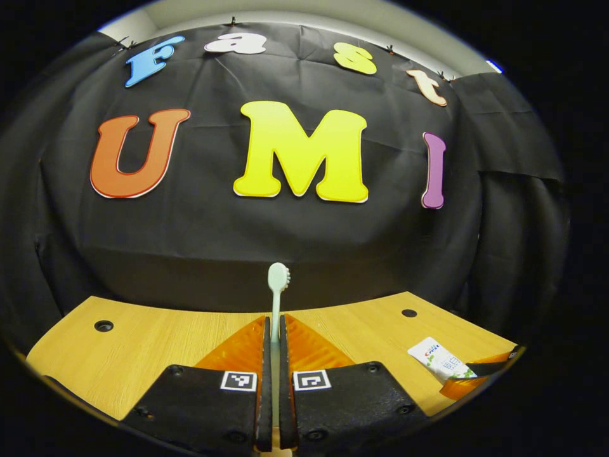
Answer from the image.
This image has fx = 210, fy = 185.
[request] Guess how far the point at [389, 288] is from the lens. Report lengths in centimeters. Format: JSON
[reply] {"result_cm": 59.1}
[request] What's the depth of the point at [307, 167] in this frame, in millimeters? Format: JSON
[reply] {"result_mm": 453}
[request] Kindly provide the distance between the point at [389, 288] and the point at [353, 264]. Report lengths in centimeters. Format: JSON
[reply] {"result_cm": 20.1}
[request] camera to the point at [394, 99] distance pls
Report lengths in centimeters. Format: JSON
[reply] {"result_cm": 53.7}
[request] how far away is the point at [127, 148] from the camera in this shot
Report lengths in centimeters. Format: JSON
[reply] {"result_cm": 31.1}
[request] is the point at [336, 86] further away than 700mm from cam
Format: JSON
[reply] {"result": false}
